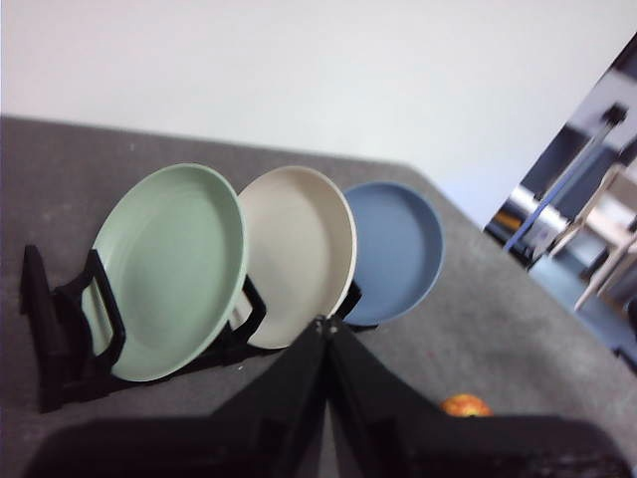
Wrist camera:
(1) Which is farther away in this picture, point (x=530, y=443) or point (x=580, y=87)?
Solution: Point (x=580, y=87)
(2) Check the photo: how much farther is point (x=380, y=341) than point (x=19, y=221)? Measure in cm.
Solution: Roughly 10.5 centimetres
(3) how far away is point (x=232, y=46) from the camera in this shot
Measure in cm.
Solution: Roughly 73.9 centimetres
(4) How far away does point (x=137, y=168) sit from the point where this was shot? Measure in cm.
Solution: Roughly 68.2 centimetres
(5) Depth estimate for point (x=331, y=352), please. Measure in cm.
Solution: Roughly 10.8 centimetres
